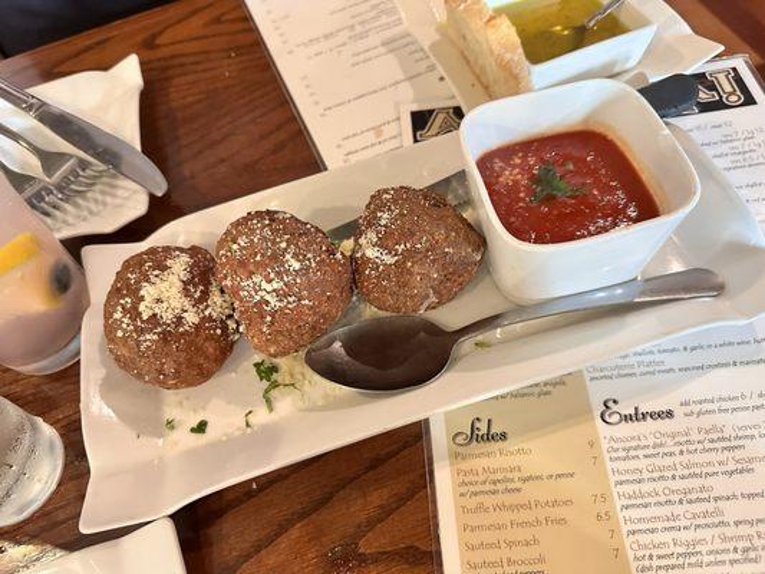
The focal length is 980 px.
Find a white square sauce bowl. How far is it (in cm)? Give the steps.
Location: (589, 251)
Endpoints: (528, 300), (623, 85)
Size in the image = sqrt((623 - 528)^2 + (300 - 85)^2) = 235 px
Real size: about 10.0 cm
Depth = focal length * real size / size in the image = 980 * 10.0 / 235 = 41.7 cm
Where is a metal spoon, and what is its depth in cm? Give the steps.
Location: (435, 346)
Endpoints: (309, 366), (719, 277)
Size in the image = sqrt((719 - 309)^2 + (366 - 277)^2) = 420 px
Real size: about 17.9 cm
Depth = focal length * real size / size in the image = 980 * 17.9 / 420 = 41.8 cm
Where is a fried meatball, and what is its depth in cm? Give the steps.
Location: (283, 280)
Endpoints: (246, 215), (316, 337)
Size in the image = sqrt((316 - 246)^2 + (337 - 215)^2) = 141 px
Real size: about 5.9 cm
Depth = focal length * real size / size in the image = 980 * 5.9 / 141 = 41.0 cm
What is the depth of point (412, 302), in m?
0.42
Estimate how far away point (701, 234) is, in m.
0.43
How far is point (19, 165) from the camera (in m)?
0.51
